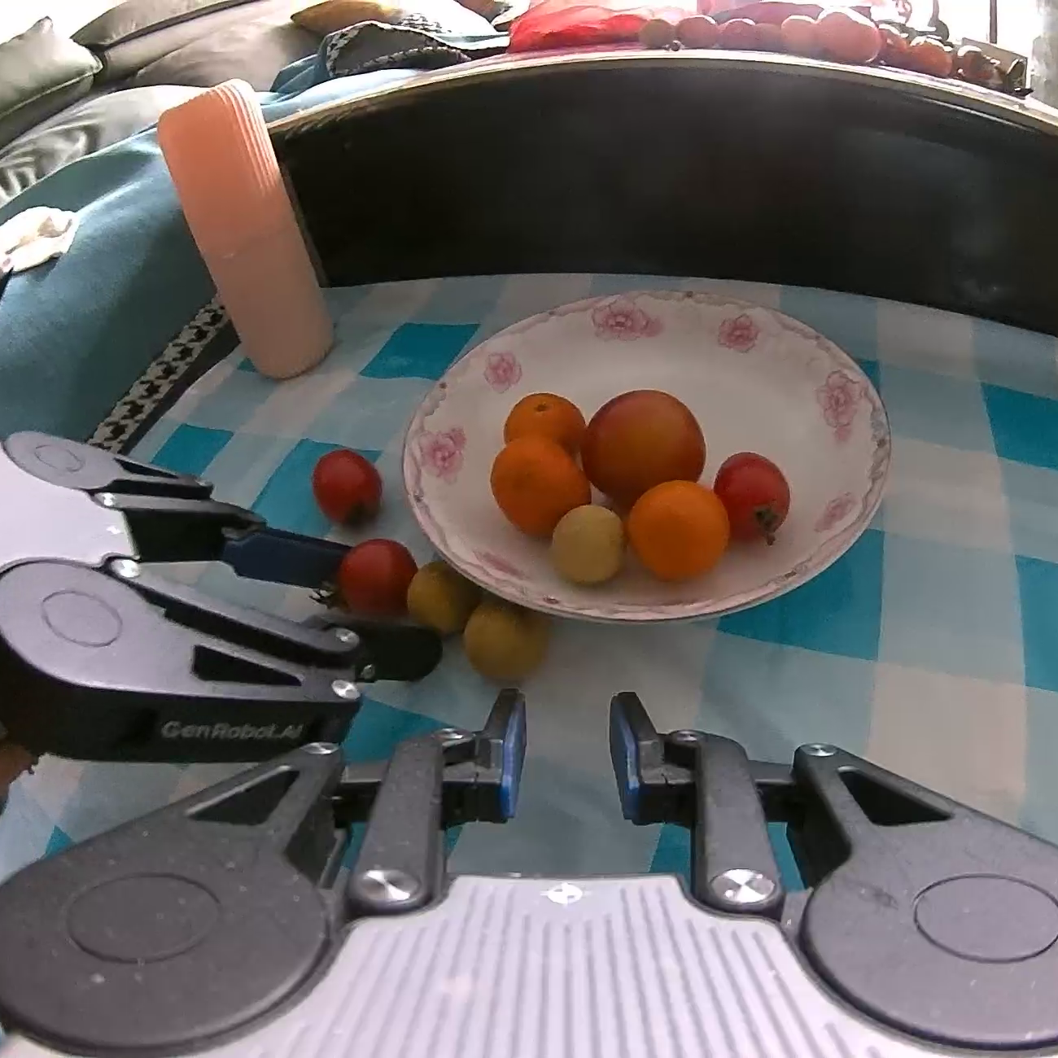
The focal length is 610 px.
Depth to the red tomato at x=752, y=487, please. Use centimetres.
19 cm
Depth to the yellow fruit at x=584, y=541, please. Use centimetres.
19 cm
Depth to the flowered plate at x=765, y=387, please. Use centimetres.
25 cm
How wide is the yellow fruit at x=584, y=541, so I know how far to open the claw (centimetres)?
2 cm
